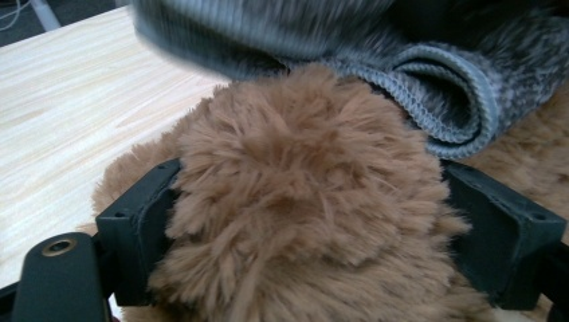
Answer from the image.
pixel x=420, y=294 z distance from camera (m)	0.065
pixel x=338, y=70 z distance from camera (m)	0.086
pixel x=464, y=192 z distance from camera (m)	0.074
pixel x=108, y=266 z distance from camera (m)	0.060
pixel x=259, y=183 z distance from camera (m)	0.068
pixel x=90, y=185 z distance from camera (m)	0.195
